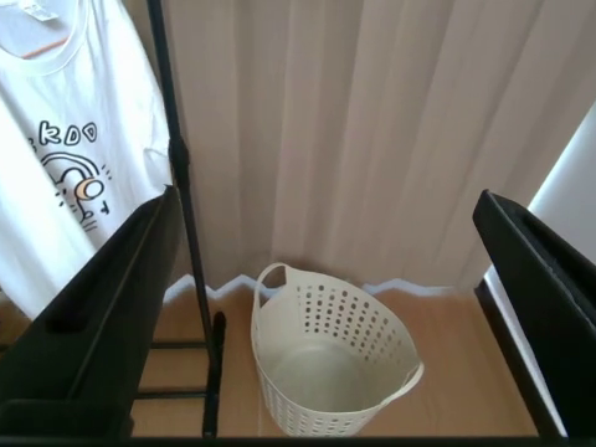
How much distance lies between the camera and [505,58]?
89.7 centimetres

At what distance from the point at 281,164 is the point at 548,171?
0.755m

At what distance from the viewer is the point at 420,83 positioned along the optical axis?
0.935 meters

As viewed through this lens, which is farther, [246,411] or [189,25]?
[246,411]

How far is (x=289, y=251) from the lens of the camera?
4.384 feet

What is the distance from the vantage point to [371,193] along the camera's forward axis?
3.836 feet

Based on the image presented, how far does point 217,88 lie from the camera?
3.012 feet

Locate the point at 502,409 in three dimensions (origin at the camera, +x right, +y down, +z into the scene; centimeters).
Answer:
(59.6, 54.3, 115.5)

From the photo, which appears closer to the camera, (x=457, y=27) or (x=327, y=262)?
(x=457, y=27)

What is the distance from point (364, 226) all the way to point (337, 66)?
52.9cm

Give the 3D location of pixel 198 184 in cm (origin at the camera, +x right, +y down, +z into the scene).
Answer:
(-28.0, -10.8, 112.2)

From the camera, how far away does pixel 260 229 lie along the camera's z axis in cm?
126.1

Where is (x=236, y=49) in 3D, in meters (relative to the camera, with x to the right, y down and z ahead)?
(-0.132, -0.371, 0.853)

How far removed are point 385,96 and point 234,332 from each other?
847mm

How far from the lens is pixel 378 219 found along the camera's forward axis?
1241mm

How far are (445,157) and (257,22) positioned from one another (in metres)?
0.597

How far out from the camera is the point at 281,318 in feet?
4.113

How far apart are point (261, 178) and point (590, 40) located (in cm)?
83.3

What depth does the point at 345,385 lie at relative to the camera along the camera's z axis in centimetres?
121.6

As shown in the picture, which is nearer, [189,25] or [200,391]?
[189,25]

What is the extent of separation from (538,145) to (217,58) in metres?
0.854
